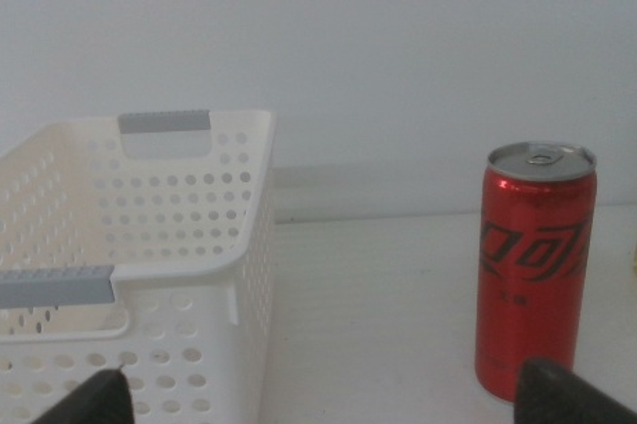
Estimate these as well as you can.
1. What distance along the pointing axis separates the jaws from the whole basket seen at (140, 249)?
Approximately 0.399 m.
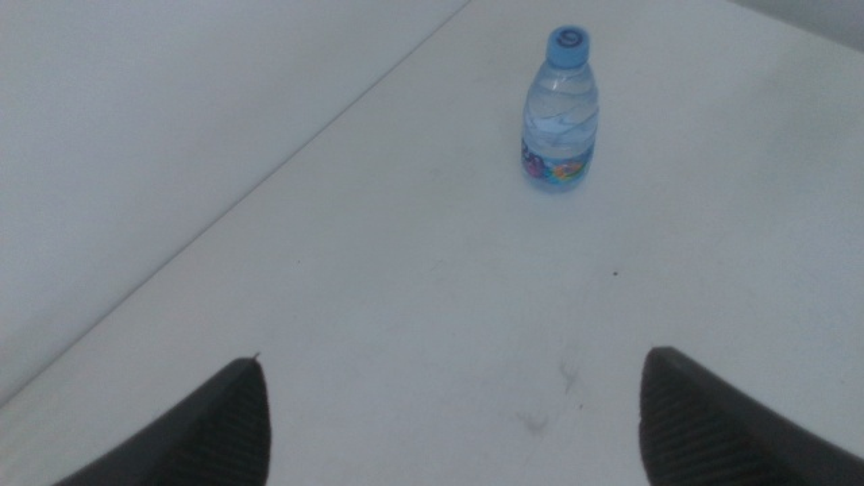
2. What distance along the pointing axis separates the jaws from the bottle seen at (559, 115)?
Approximately 0.389 m.
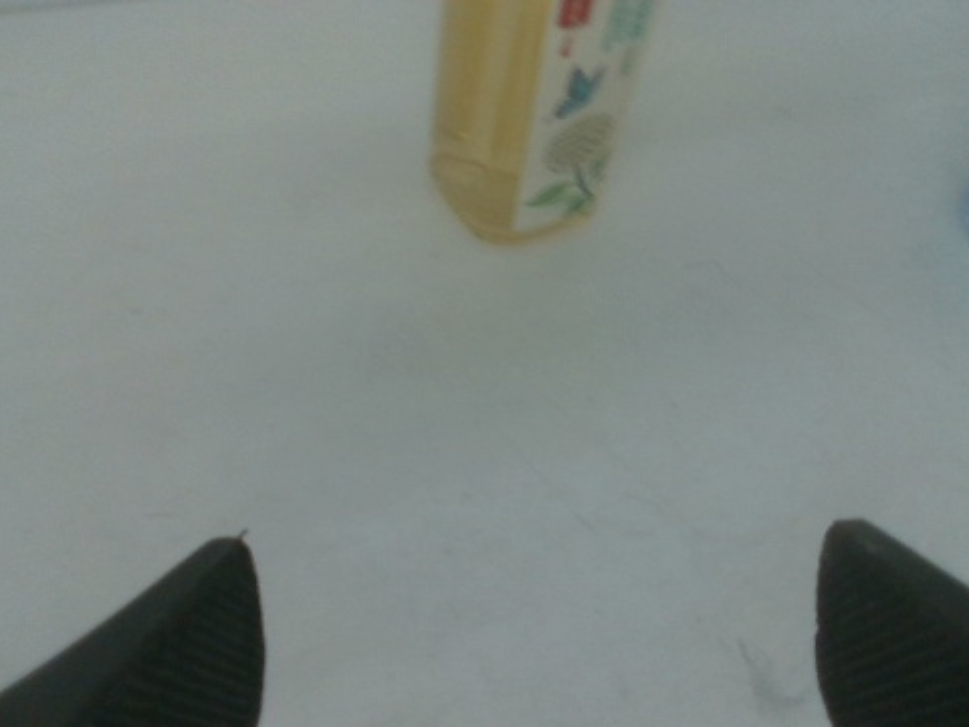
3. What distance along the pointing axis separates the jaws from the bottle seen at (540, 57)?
Approximately 0.186 m.
